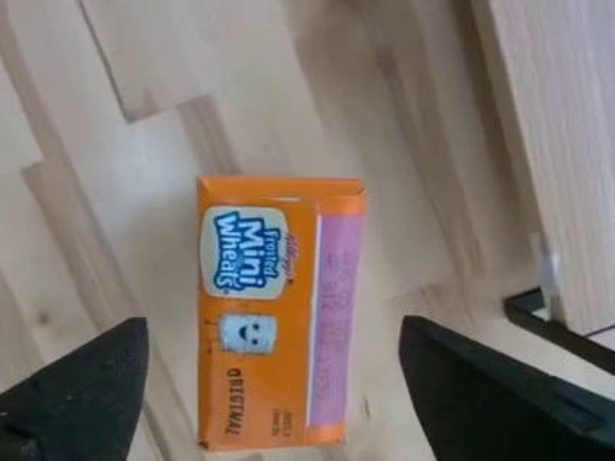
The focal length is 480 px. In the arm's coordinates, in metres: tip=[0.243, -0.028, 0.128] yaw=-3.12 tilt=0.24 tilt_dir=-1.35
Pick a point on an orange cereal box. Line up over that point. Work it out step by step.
Orange cereal box: at (281, 314)
Where the gripper would land: (287, 332)
Gap right in the image ≈ -0.002 m
Gap up in the image ≈ 0.005 m
Image right, in the arm's axes = (cos(yaw), sin(yaw)) = (cos(-3.12), sin(-3.12)) = (-1.000, -0.022)
Image up, in the arm's axes = (-sin(yaw), cos(yaw)) = (0.022, -1.000)
Move = gap right × image right + gap up × image up = -0.002 × (-1.000, -0.022) + 0.005 × (0.022, -1.000) = (0.002, -0.005) m
Goal = tip + move = (0.243, -0.028) + (0.002, -0.005) = (0.245, -0.033) m
Distance to move = √(0.002² + (-0.005)²) = 0.005 m
Already lined up (within 0.02 m)? 0.005 < 0.02, so yes
